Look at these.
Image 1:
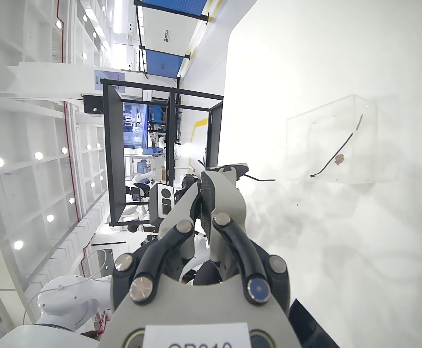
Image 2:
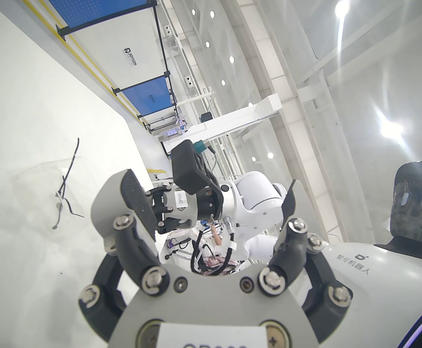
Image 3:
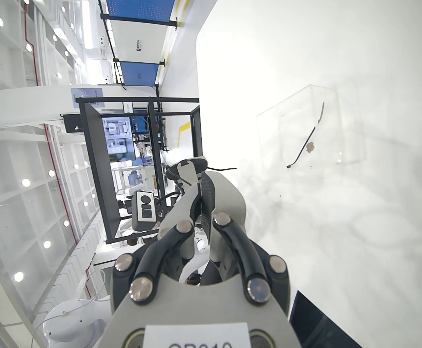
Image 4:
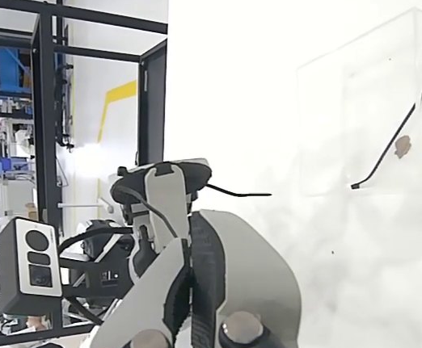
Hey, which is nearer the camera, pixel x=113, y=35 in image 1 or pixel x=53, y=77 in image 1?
pixel x=53, y=77 in image 1
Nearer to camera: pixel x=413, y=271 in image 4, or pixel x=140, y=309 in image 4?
pixel x=140, y=309 in image 4
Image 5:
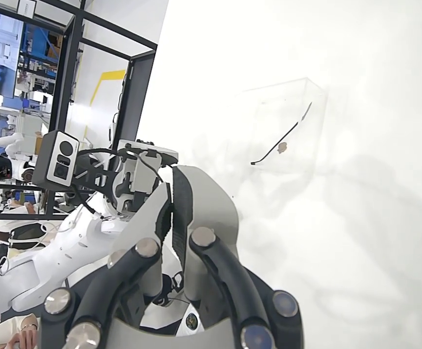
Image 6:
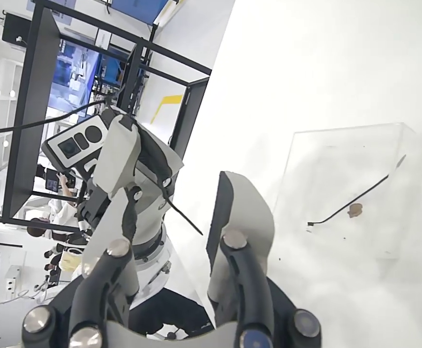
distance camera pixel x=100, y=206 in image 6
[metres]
around 0.15 meters
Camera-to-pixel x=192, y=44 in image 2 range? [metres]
around 5.20 meters
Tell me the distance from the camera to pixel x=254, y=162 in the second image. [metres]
around 5.67 meters
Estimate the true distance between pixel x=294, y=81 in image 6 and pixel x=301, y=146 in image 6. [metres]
around 0.10 meters
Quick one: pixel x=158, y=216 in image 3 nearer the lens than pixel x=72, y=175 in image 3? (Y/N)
Y
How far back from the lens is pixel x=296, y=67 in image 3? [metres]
around 0.22 meters
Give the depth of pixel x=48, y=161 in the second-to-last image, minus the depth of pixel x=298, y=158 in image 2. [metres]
-3.38 meters
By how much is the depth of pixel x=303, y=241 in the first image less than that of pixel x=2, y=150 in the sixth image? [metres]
3.37 meters
